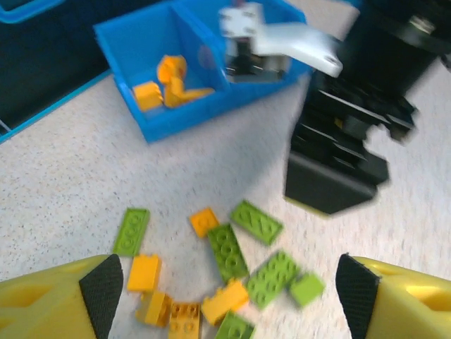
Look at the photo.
1. How far forward must the end effector still travel before its fingertips draw even with the long green brick? In cm, please.
approximately 17.2 centimeters
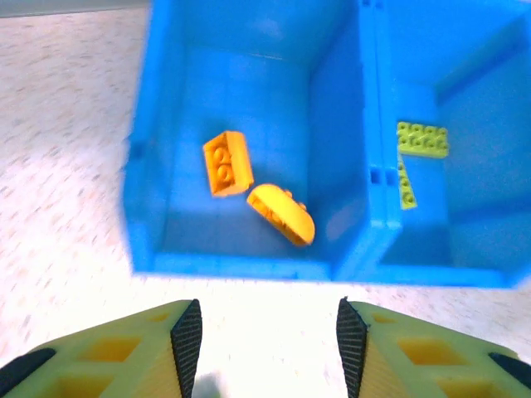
2. How far forward must the end effector still travel before its fingertips draw even with the blue tray @ (250,265)? In cm, please.
approximately 11.6 centimeters
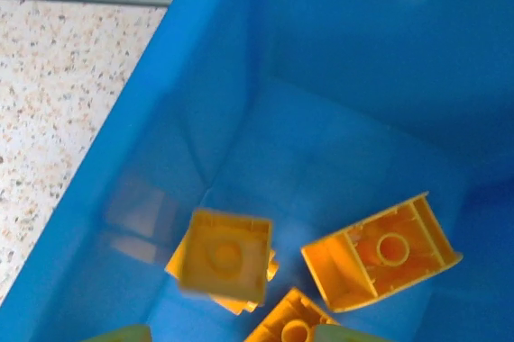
3. How far forward must the end effector still travel before its fingertips draw even with the blurred orange brick? In cm, please.
approximately 6.1 centimeters
